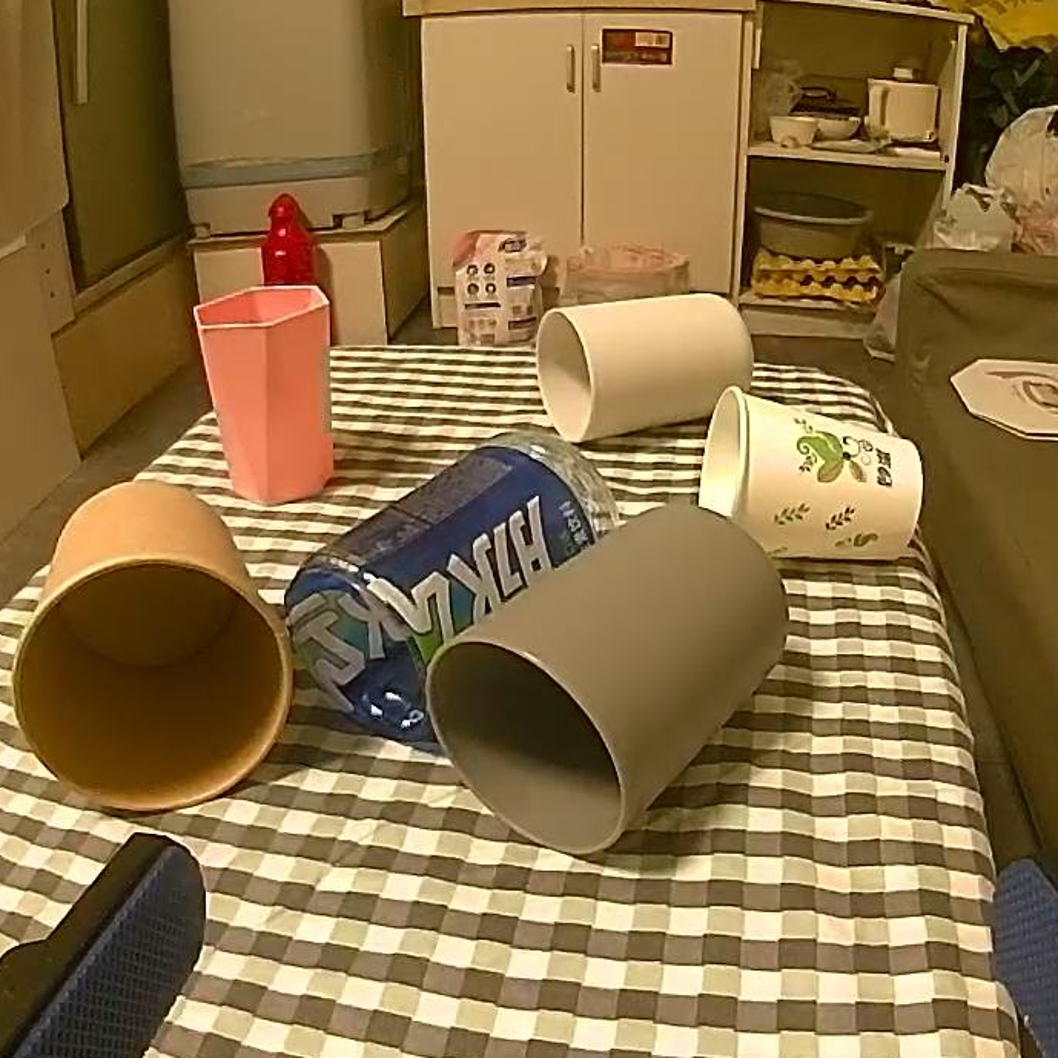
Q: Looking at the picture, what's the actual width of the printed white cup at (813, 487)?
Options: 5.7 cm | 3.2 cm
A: 5.7 cm
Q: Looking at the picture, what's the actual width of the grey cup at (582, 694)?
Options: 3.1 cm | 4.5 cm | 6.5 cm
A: 6.5 cm
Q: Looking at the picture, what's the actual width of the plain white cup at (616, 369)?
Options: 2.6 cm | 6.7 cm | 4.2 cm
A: 6.7 cm
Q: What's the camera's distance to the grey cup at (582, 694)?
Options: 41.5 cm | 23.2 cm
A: 23.2 cm
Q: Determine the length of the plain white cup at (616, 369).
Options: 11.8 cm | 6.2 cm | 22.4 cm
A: 11.8 cm
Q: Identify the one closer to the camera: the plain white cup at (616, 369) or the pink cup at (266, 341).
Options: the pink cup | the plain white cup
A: the pink cup
